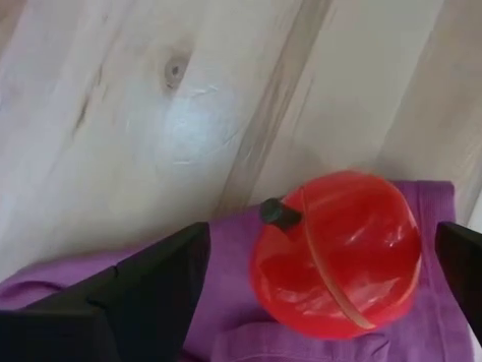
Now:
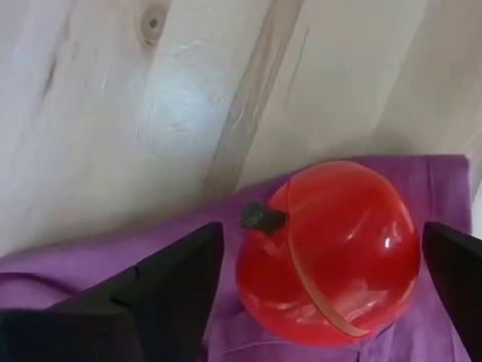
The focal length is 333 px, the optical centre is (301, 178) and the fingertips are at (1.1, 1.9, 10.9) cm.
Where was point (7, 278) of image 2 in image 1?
[29, 286]
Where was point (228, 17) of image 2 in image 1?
[241, 66]
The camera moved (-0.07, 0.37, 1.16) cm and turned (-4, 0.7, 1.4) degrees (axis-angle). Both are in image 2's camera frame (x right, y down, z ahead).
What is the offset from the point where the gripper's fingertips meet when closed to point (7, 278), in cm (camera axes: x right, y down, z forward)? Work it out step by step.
In image 1: (29, 286)
Lens distortion: small
Corrected for the turn = (29, 286) rotated by (4, -0.7, -1.4) degrees = (30, 268)
Shift in x = 30 - 7 = 23 px
Pixels from centre = 30 - 301 = -271 px
Depth = (focal length · move right - pixels from centre · move ahead) / shift = (333 · (-0.07) - (-271) · 1.16) / 23 = (-23.31 - (-314.36)) / 23 = 291.05 / 23 = 12.7 cm
Right of the camera ≈ -11.4 cm
Down from the camera ≈ 3.9 cm
Offset = (right, down, depth) - fingertips = (-11.4, 3.9, 12.7) - (1.1, 1.9, 10.9) = (-12.5, 2.0, 1.8) cm
Between the fingers? no
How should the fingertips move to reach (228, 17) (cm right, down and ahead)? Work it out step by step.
In image 1: (241, 66)
Lens distortion: small
Corrected for the turn = (241, 66) rotated by (4, -0.7, -1.4) degrees = (232, 41)
Shift in y = 41 - 17 = 24 px
Pixels from centre = 41 - 178 = -137 px
Depth = (focal length · move down - pixels from centre · move ahead) / shift = (333 · 0.37 - (-137) · 1.16) / 24 = (123.21 - (-158.92)) / 24 = 282.13 / 24 = 11.8 cm
Right of the camera = (x - centre x) · depth / focal length = (228 - 301) · 11.8 / 333 = -2.6 cm
Down from the camera = (y - centre y) · depth / focal length = (17 - 178) · 11.8 / 333 = -5.7 cm
Offset = (right, down, depth) - fingertips = (-2.6, -5.7, 11.8) - (1.1, 1.9, 10.9) = (-3.7, -7.6, 0.9) cm
Between the fingers? no
